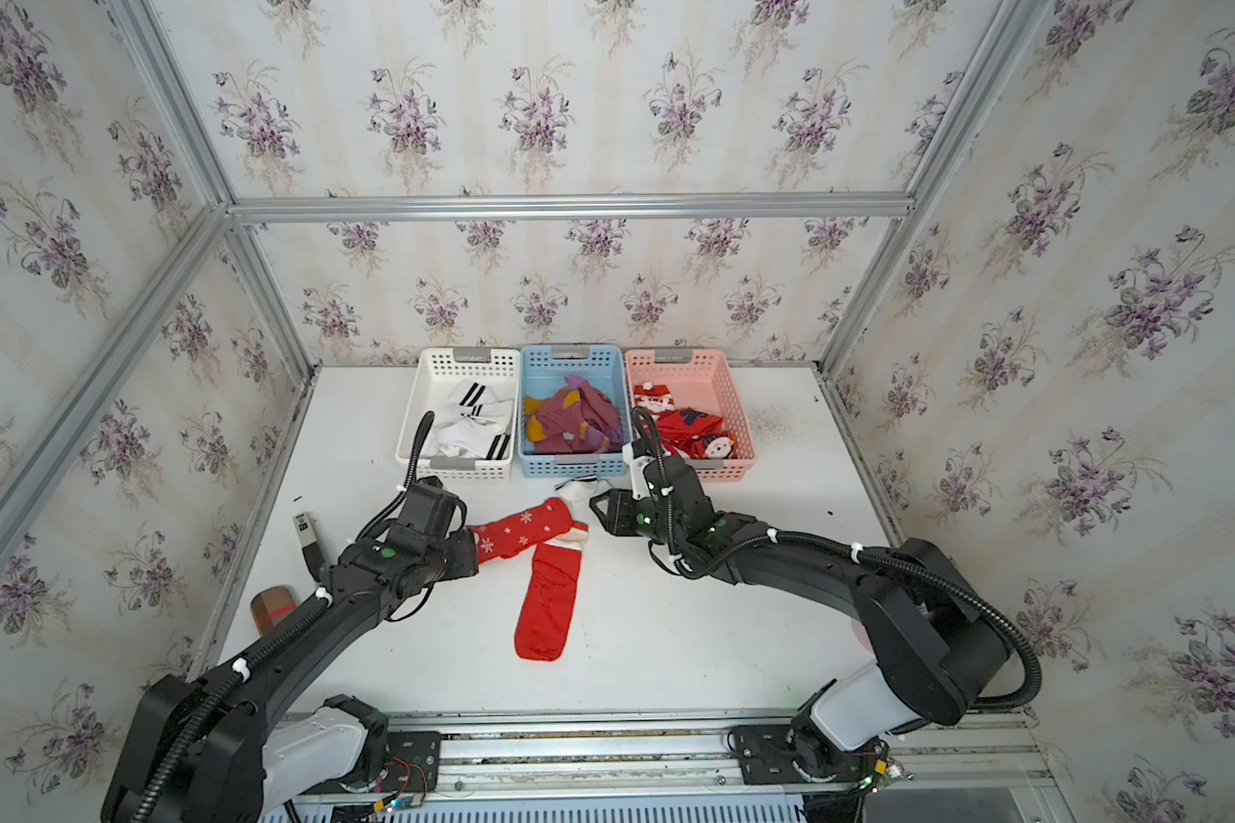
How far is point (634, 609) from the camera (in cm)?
88.4
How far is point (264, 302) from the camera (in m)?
1.073
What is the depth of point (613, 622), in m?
0.870
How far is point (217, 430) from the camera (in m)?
0.955
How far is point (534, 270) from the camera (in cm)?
109.7
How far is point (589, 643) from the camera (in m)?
0.841
